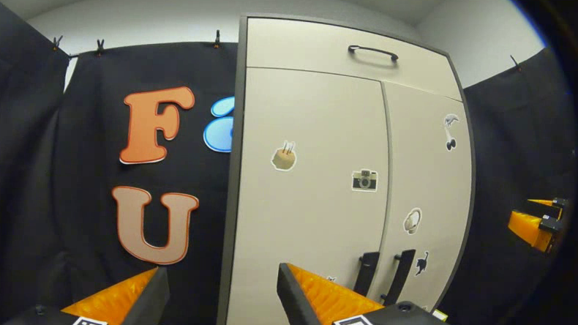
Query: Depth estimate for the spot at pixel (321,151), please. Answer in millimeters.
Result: About 407 millimeters
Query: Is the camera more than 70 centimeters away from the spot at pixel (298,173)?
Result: No
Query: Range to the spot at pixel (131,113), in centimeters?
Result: About 71.5 centimeters
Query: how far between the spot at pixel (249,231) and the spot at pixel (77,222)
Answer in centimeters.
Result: About 73.7 centimeters
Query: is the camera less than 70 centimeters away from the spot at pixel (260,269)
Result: Yes
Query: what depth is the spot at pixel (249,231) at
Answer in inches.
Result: About 14.6 inches
